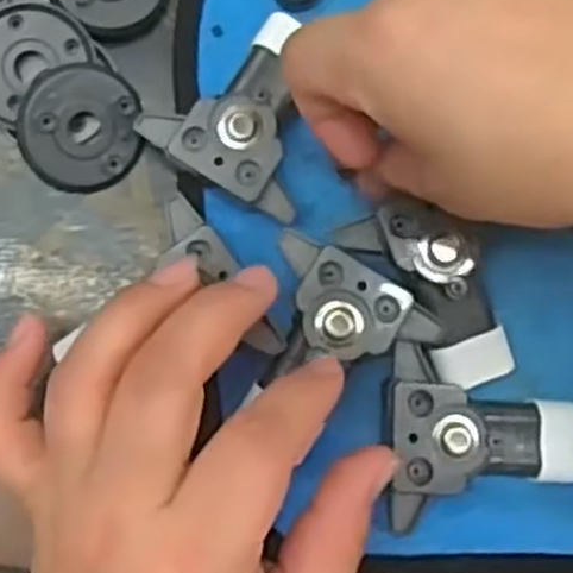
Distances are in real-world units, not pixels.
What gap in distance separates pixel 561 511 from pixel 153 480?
0.146 metres

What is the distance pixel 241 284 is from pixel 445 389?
0.079 meters

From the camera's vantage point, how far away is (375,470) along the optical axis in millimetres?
268

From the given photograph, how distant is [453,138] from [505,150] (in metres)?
0.012

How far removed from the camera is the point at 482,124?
219 mm

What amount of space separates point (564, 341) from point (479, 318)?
0.112ft

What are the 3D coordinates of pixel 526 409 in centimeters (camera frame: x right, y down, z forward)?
(7.5, 3.7, 30.8)

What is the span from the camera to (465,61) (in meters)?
0.217

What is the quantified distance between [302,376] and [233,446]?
0.034m

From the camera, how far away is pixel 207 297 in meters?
0.245

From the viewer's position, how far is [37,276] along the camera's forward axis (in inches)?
12.02

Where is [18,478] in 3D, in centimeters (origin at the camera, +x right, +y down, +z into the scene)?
(-7.2, 5.1, 25.3)

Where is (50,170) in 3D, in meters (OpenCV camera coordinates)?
(-0.078, -0.038, 0.297)

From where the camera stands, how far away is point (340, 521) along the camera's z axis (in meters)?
0.263

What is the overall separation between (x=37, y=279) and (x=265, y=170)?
0.086 meters

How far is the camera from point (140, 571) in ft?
0.739

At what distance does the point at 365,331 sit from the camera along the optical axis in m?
0.290

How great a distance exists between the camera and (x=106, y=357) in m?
0.239
